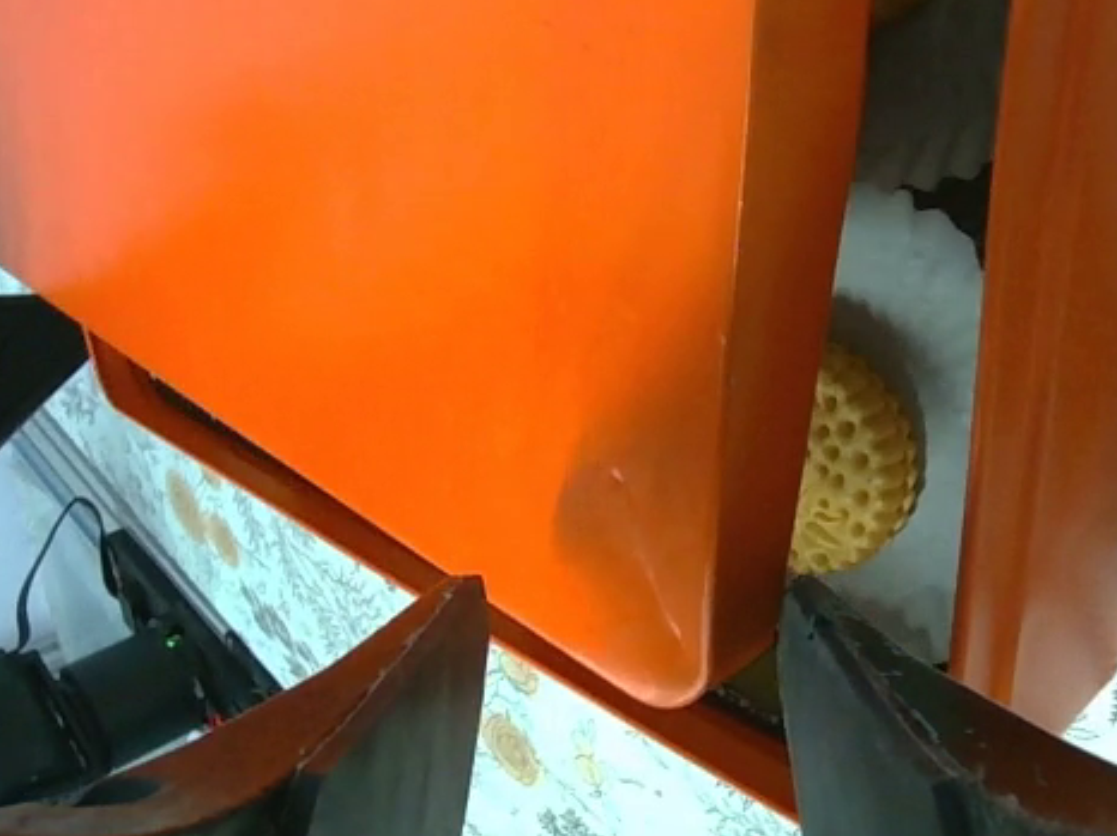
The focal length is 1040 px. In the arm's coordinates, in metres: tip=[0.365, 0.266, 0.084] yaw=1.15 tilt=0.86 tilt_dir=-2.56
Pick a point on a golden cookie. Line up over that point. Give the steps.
Golden cookie: pixel (856, 458)
Going straight down, the gripper lands at: (630, 589)
Offset right in the picture ≈ -0.004 m
Offset up in the picture ≈ -0.003 m
Picture right, in the arm's axes = (cos(yaw), sin(yaw)) = (cos(1.15), sin(1.15)) = (0.408, 0.913)
Picture up, in the arm's axes = (-sin(yaw), cos(yaw)) = (-0.913, 0.408)
Move = offset right · picture right + offset up · picture up = -0.004 · (0.408, 0.913) + (-0.003) · (-0.913, 0.408) = (0.001, -0.005) m
New position = tip + move = (0.365, 0.266) + (0.001, -0.005) = (0.366, 0.261) m
Length of the move = √(0.001² + (-0.005)²) = 0.005 m
Lined up before moving (within 0.02 m)? 0.005 < 0.02, so yes
